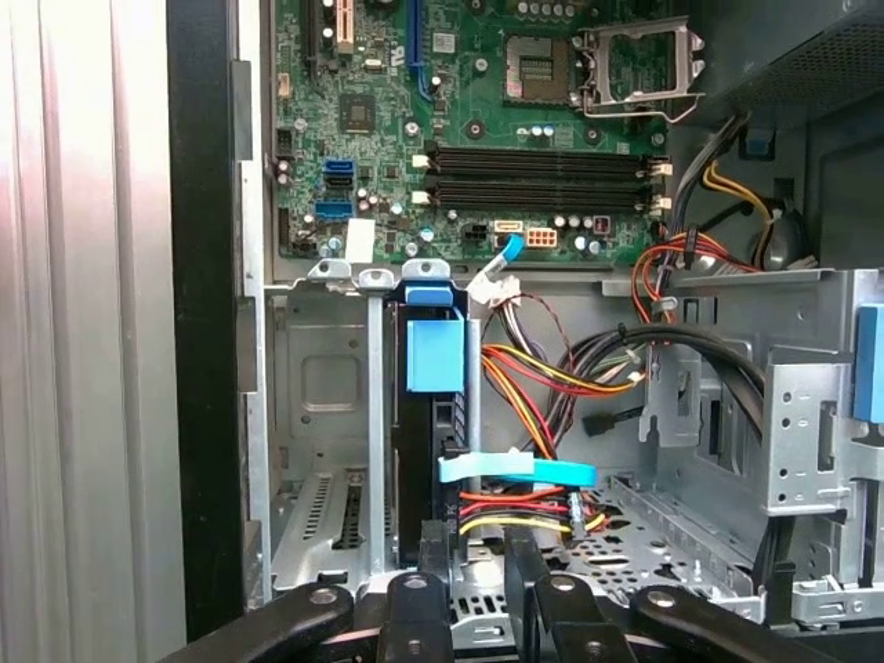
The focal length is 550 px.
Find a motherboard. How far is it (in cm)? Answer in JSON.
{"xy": [434, 137], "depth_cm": 33.0}
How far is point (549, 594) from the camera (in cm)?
10.7
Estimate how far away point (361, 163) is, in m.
0.326
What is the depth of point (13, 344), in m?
0.328
